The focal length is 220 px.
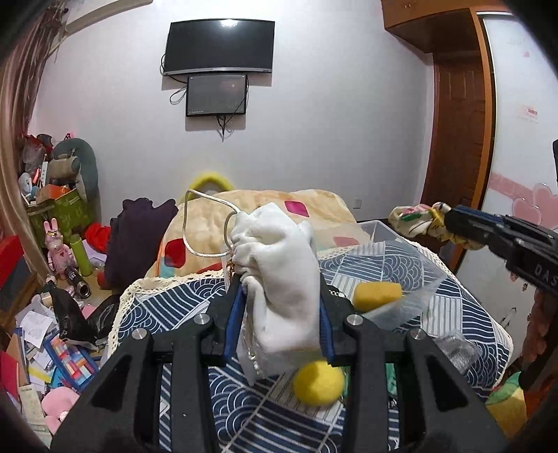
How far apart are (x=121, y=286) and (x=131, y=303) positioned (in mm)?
354

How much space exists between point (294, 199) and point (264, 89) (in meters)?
0.944

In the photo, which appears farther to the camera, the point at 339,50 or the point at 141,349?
the point at 339,50

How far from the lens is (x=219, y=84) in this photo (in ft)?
3.655

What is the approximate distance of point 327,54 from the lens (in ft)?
4.054

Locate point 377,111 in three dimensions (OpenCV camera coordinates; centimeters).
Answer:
(86.4, -100.1, 154.9)

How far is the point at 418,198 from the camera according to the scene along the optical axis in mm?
2071

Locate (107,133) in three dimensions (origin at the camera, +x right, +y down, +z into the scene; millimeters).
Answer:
(-1227, -658, 1050)

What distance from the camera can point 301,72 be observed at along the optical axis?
126.6 cm

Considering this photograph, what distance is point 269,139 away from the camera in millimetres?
1441

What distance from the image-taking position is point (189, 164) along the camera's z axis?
136.1 cm

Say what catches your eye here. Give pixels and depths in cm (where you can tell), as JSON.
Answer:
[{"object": "white drawstring pouch", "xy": [283, 279], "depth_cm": 9.5}, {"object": "yellow sponge", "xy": [377, 294], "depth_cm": 24.0}, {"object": "yellow ball", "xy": [317, 382], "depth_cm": 14.8}, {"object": "bin", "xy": [412, 279], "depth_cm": 26.4}, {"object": "wooden door", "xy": [457, 139]}, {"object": "grey cloth", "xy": [457, 352]}]

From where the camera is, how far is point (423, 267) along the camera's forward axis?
23.9 cm

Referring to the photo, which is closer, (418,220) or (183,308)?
(418,220)

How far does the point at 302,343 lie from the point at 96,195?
5.810 ft

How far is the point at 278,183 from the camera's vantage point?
1613 mm

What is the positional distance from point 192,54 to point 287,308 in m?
1.546

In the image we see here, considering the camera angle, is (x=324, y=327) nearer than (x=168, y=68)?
Yes
